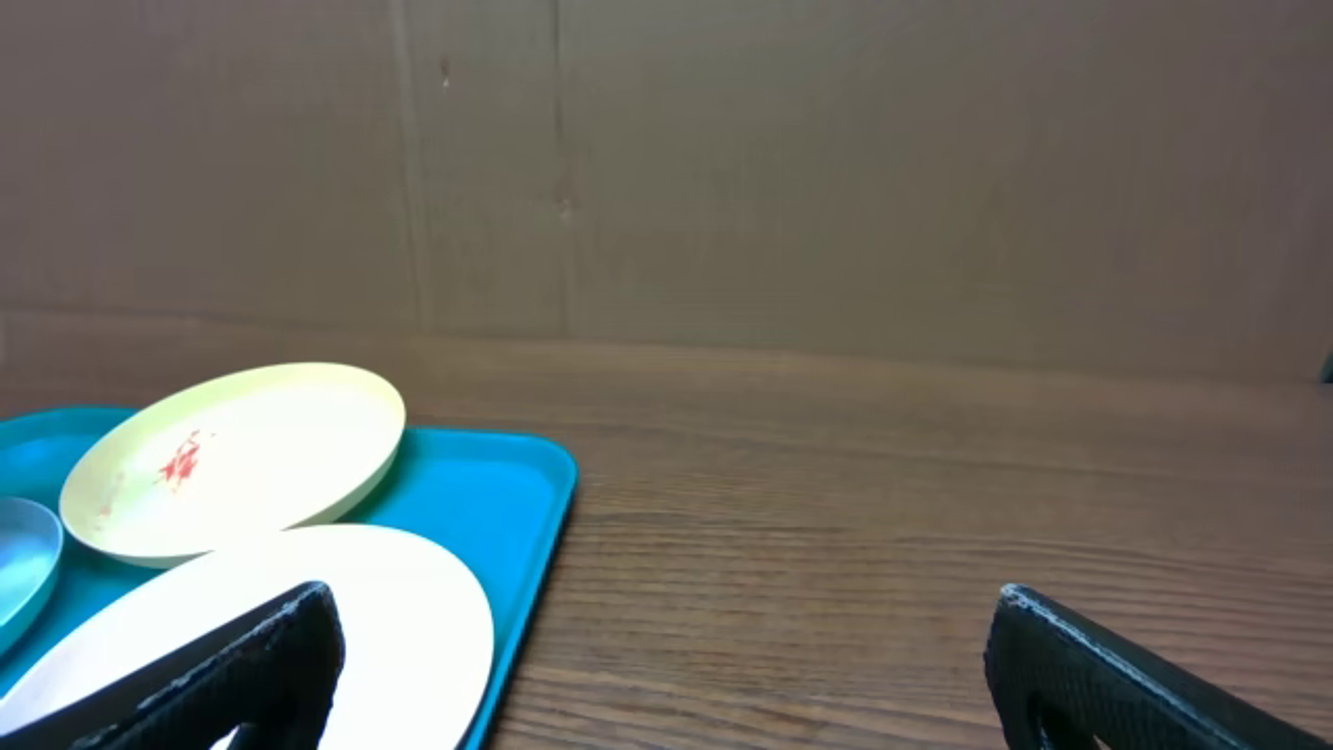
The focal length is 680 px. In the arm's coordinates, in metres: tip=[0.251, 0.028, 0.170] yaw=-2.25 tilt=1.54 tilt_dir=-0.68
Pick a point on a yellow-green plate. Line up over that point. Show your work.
Yellow-green plate: pixel (240, 459)
Where the gripper would land: below the image
Error right in the image ~ -0.275 m
Error up in the image ~ 0.295 m
Image right, in the arm's axes = (cos(yaw), sin(yaw)) = (cos(-2.25), sin(-2.25)) = (-0.628, -0.778)
Image up, in the arm's axes = (-sin(yaw), cos(yaw)) = (0.778, -0.628)
Move = error right * image right + error up * image up = -0.275 * (-0.628, -0.778) + 0.295 * (0.778, -0.628) = (0.402, 0.029) m
Target = tip + move = (0.251, 0.028) + (0.402, 0.029) = (0.653, 0.057) m
Length of the move = sqrt(0.402**2 + 0.029**2) = 0.403 m
Lined up to begin with (within 0.02 m)? 0.403 >= 0.02, so no
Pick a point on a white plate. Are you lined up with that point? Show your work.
White plate: pixel (409, 642)
Where the gripper would land: below the image
Error right in the image ~ -0.114 m
Error up in the image ~ 0.149 m
Image right, in the arm's axes = (cos(yaw), sin(yaw)) = (cos(-2.25), sin(-2.25)) = (-0.628, -0.778)
Image up, in the arm's axes = (-sin(yaw), cos(yaw)) = (0.778, -0.628)
Move = error right * image right + error up * image up = -0.114 * (-0.628, -0.778) + 0.149 * (0.778, -0.628) = (0.188, -0.005) m
Target = tip + move = (0.251, 0.028) + (0.188, -0.005) = (0.439, 0.023) m
Length of the move = sqrt(0.188**2 + (-0.005)**2) = 0.188 m
Lined up (within 0.02 m)? 0.188 >= 0.02, so no
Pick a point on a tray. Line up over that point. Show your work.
Tray: pixel (482, 480)
Where the gripper would land: below the image
Error right in the image ~ -0.115 m
Error up in the image ~ 0.285 m
Image right, in the arm's axes = (cos(yaw), sin(yaw)) = (cos(-2.25), sin(-2.25)) = (-0.628, -0.778)
Image up, in the arm's axes = (-sin(yaw), cos(yaw)) = (0.778, -0.628)
Move = error right * image right + error up * image up = -0.115 * (-0.628, -0.778) + 0.285 * (0.778, -0.628) = (0.294, -0.090) m
Target = tip + move = (0.251, 0.028) + (0.294, -0.090) = (0.545, -0.062) m
Length of the move = sqrt(0.294**2 + (-0.090)**2) = 0.307 m
Lined up to begin with (within 0.02 m)? 0.307 >= 0.02, so no
